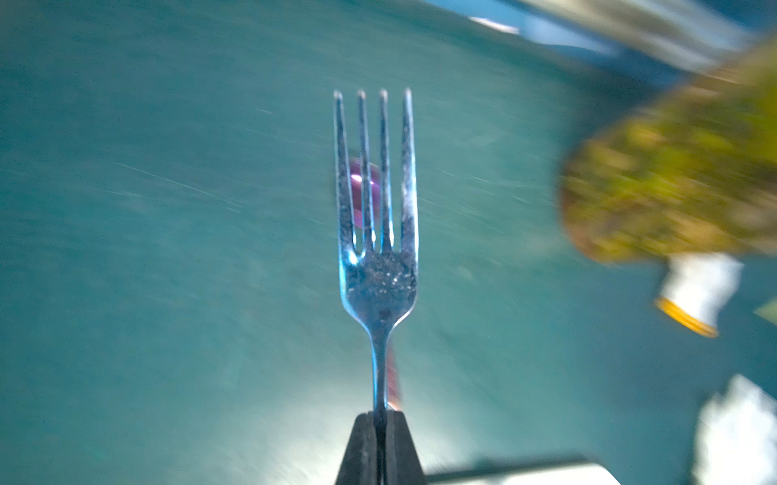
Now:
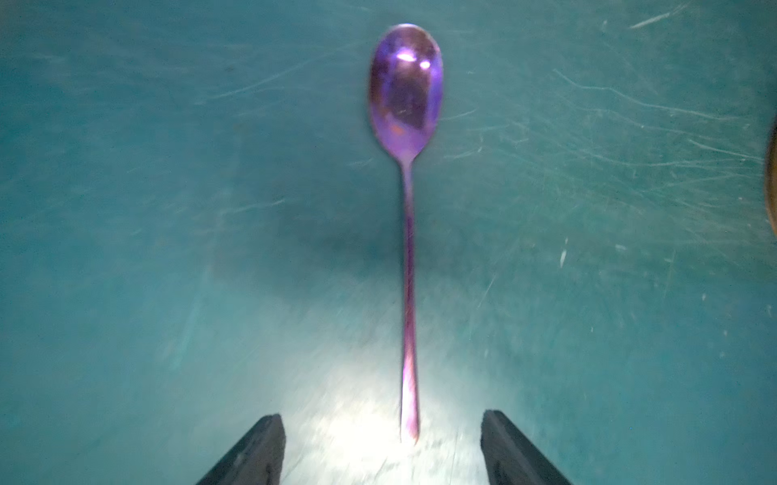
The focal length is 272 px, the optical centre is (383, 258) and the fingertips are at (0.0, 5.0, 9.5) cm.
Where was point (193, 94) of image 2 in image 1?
[228, 206]
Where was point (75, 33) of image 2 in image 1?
[145, 176]
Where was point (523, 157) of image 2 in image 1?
[434, 219]
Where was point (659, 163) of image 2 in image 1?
[505, 213]
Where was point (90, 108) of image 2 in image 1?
[158, 222]
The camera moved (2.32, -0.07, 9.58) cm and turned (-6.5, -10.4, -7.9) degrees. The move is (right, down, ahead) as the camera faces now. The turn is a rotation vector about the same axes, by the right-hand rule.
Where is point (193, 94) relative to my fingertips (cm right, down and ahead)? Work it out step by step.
Match in image 1: (228, 206)
Lens distortion: small
Without the rotation = (228, 206) rotated by (6.5, 10.4, 7.9) degrees = (294, 162)
Disparity in x = 294 - 193 = 101 px
Pixels from centre = 294 - 383 = -89 px
Depth = (focal length × move right - pixels from centre × move ahead) / disparity = (272 × 2.32 - (-89) × 9.58) / 101 = (631.04 - (-852.62)) / 101 = 1483.66 / 101 = 14.7 cm
Right of the camera ≈ -10.3 cm
Down from the camera ≈ -8.3 cm
Offset = (right, down, depth) - fingertips = (-10.3, -8.3, 14.7) - (0.0, 5.0, 9.5) = (-10.3, -13.3, 5.2) cm
If I closed now, would that point be between the fingertips? no
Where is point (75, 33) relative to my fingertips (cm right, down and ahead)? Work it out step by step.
Match in image 1: (145, 176)
Lens distortion: small
Without the rotation = (145, 176) rotated by (6.5, 10.4, 7.9) degrees = (227, 127)
Disparity in x = 227 - 75 = 152 px
Pixels from centre = 227 - 383 = -156 px
Depth = (focal length × move right - pixels from centre × move ahead) / disparity = (272 × 2.32 - (-156) × 9.58) / 152 = (631.04 - (-1494.48)) / 152 = 2125.52 / 152 = 14.0 cm
Right of the camera ≈ -15.8 cm
Down from the camera ≈ -10.9 cm
Offset = (right, down, depth) - fingertips = (-15.8, -10.9, 14.0) - (0.0, 5.0, 9.5) = (-15.8, -15.9, 4.5) cm
If I closed now, would that point be between the fingertips? no
